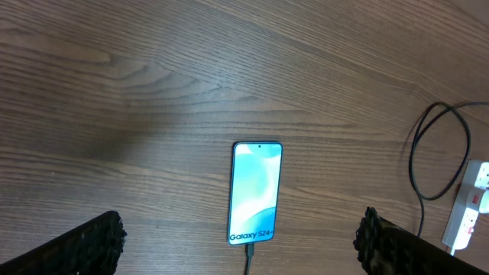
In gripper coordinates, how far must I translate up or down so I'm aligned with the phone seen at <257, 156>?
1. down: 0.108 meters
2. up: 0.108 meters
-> 1. down: 0.108 meters
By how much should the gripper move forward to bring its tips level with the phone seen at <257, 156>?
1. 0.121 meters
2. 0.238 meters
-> 2. 0.238 meters
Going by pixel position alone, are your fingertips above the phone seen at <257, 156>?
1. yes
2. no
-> 2. no
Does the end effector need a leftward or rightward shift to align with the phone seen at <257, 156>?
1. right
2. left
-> 1. right
